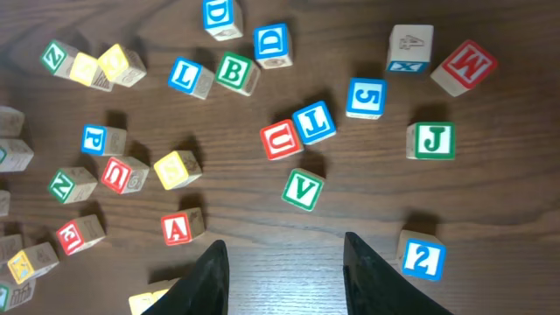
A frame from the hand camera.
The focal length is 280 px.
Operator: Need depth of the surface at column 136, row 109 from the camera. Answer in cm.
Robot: Approximately 32.5 cm.
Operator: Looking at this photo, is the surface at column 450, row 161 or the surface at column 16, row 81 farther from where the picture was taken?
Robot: The surface at column 16, row 81.
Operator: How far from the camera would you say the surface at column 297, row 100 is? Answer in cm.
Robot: Approximately 28.4 cm.
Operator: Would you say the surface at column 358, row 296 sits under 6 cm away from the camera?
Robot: No.
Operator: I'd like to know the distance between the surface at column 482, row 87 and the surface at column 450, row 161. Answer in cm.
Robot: Approximately 7.0 cm.
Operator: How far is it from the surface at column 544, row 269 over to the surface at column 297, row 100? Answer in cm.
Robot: Approximately 25.8 cm.
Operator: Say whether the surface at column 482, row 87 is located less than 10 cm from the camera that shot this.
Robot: No.
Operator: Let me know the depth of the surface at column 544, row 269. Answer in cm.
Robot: Approximately 23.7 cm.
